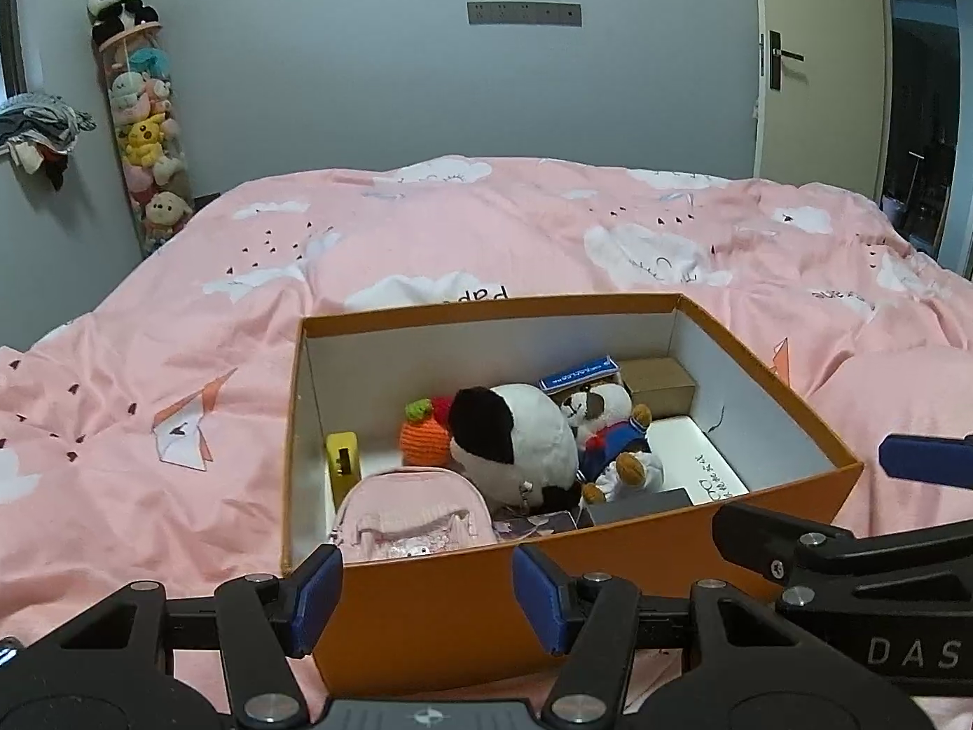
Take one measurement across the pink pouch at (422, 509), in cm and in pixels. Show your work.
Actual size: about 8.2 cm
Opposite edges: (334, 525), (483, 499)
Size in pixels = sqrt((483 - 334)^2 + (525 - 499)^2) = 151 px
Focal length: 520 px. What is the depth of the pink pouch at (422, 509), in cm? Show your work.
Distance from the camera = focal length * actual size / size in pixels = 520 * 8.2 / 151 = 28.2 cm
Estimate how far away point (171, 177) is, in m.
1.717
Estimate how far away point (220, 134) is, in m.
1.722
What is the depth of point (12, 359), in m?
0.424
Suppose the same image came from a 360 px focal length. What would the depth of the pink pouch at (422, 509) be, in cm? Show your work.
Distance from the camera = focal length * actual size / size in pixels = 360 * 8.2 / 151 = 19.5 cm
